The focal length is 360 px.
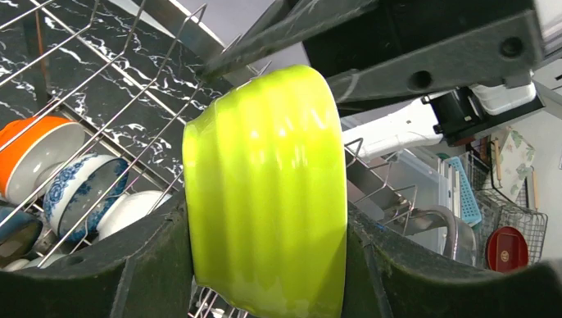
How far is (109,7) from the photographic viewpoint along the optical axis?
64.4 cm

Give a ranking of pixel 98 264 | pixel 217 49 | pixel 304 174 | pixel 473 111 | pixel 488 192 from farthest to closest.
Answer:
1. pixel 488 192
2. pixel 473 111
3. pixel 217 49
4. pixel 304 174
5. pixel 98 264

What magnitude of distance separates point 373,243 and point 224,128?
0.06 metres

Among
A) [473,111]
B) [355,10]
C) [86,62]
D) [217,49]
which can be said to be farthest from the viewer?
[86,62]

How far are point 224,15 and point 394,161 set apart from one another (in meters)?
0.52

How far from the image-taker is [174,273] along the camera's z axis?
0.340 feet

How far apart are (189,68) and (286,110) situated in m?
0.62

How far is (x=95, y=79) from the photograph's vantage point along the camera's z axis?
57.9 cm

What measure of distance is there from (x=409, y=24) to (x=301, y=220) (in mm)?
90

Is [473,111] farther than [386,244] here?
Yes

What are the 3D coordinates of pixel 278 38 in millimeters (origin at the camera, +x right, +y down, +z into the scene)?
(-1, -46, 132)

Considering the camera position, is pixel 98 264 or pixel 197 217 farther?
pixel 197 217

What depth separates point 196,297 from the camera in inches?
20.95

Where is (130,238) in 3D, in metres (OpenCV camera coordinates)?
(-0.037, 0.020, 0.087)

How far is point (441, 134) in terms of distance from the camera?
0.51m

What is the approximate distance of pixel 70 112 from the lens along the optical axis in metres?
0.54

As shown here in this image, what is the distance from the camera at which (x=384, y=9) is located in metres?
0.14

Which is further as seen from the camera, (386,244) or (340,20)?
(340,20)

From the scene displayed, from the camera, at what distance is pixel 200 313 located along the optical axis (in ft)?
1.73

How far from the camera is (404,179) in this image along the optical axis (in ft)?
2.90

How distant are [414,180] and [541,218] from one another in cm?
182.5

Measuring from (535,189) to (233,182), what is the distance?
2714 millimetres

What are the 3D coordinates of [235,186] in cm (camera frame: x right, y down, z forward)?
(-1.4, 0.8, 10.8)
